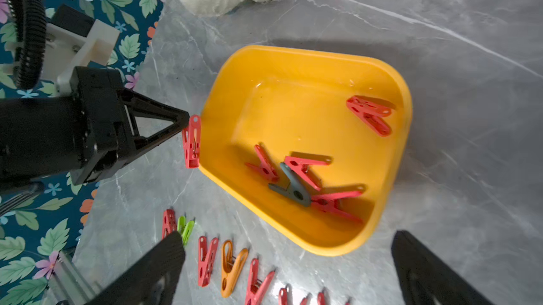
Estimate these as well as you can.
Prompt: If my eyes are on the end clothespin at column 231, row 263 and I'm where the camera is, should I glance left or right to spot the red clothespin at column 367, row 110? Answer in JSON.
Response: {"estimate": "right"}

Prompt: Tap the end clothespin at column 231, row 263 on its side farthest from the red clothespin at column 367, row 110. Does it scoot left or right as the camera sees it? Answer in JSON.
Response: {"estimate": "right"}

